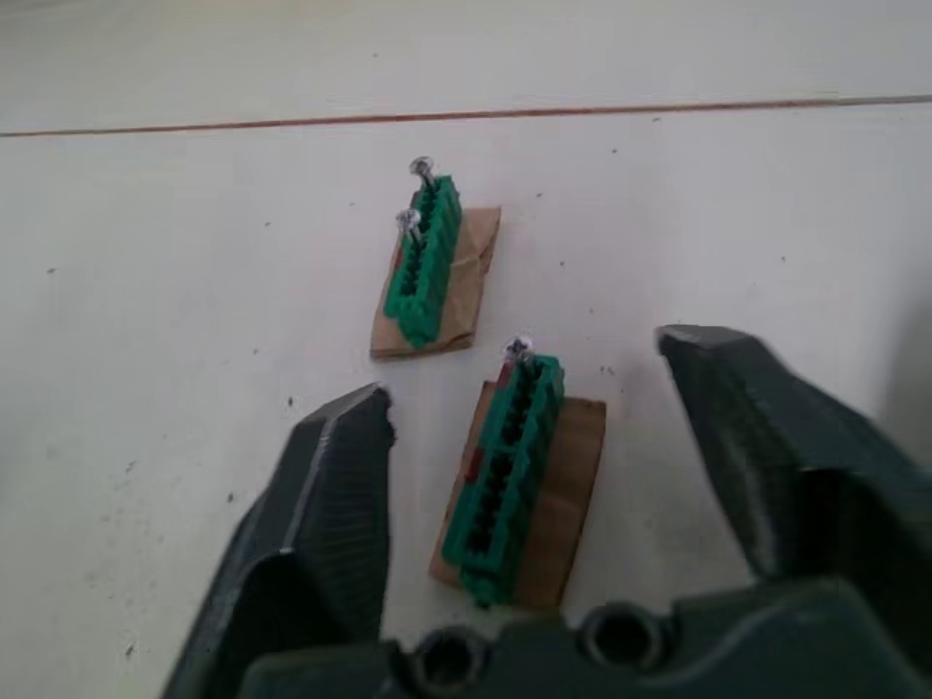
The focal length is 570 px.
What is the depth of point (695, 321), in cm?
11.5
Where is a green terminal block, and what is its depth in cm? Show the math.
Position in the image: (490, 523)
Edges: (471, 594), (534, 356)
Apparent size = sqrt((534 - 471)**2 + (594 - 356)**2) = 246 px
True size ~ 4.2 cm
Distance from the camera = focal length * true size / apparent size = 570 * 4.2 / 246 = 9.7 cm
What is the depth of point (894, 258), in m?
0.111
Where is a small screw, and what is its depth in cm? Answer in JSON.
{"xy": [423, 166], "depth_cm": 12.8}
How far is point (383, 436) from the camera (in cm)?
10.3
